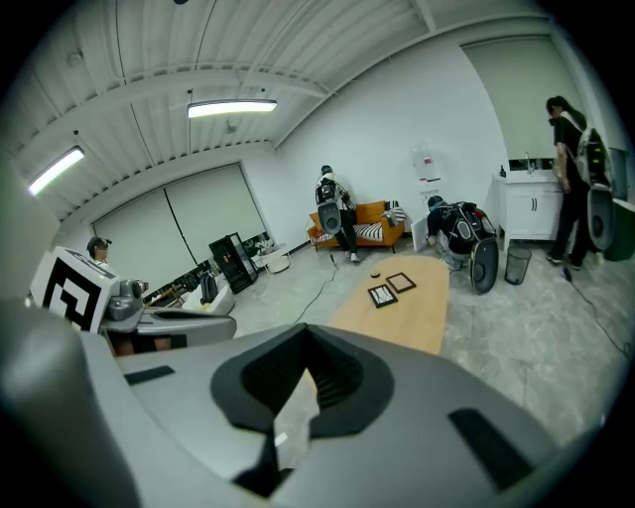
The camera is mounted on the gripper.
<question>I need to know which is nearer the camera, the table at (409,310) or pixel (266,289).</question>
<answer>the table at (409,310)</answer>
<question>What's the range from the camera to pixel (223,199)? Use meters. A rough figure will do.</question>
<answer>about 2.7m</answer>
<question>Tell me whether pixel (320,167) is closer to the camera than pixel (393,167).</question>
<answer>no</answer>
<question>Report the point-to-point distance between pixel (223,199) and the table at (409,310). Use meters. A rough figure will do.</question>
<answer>about 3.4m</answer>
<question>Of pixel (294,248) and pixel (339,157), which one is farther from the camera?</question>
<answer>pixel (294,248)</answer>
